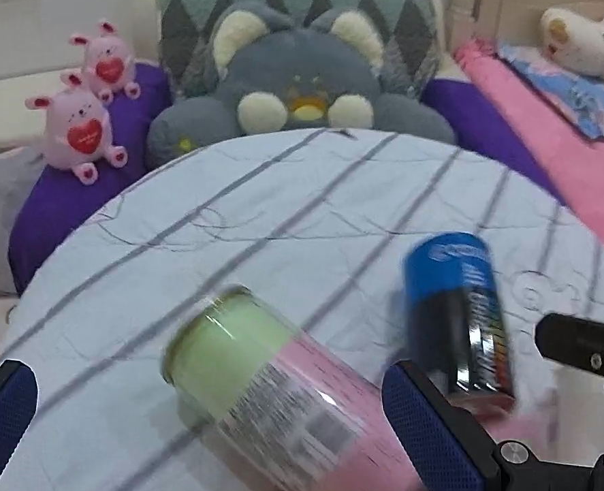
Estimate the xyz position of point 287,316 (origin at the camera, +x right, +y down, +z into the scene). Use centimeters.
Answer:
(-0.9, 4.6, 27.3)

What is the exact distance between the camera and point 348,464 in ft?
0.51

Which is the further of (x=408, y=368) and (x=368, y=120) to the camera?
(x=368, y=120)

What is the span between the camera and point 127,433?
0.665 feet

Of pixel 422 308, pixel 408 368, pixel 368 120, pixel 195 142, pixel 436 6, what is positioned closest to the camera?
pixel 408 368

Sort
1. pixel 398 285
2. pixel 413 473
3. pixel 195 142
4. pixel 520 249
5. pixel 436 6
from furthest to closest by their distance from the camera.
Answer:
pixel 436 6, pixel 195 142, pixel 520 249, pixel 398 285, pixel 413 473

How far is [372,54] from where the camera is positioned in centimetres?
83.5

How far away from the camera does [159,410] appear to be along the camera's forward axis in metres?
0.22

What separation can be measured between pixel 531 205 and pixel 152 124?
65.5cm

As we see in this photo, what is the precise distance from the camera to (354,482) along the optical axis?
0.500 feet

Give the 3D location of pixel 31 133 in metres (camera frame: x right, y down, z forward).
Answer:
(-0.621, -0.269, 0.810)

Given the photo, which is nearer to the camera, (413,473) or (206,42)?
(413,473)

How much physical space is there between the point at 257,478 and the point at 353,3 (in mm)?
960

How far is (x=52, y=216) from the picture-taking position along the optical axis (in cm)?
50.5

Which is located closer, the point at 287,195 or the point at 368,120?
the point at 287,195

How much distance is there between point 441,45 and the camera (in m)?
0.93

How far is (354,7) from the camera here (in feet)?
2.81

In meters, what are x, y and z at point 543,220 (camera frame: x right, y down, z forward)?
(0.245, -0.024, 0.371)

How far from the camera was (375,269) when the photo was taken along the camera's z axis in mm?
309

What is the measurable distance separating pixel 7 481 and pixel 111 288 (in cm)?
15.0

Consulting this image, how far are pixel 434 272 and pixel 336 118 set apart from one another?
24.80 inches

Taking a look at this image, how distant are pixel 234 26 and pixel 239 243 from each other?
0.66 meters

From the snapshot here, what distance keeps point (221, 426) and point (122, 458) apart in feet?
0.22
